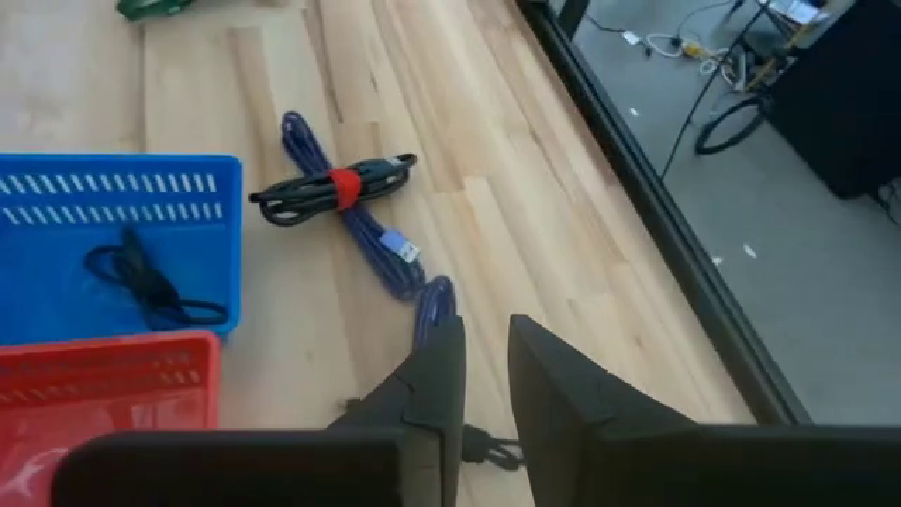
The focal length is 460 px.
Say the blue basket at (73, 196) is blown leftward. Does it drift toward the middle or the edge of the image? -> the edge
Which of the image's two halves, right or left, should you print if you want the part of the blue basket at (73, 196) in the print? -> left
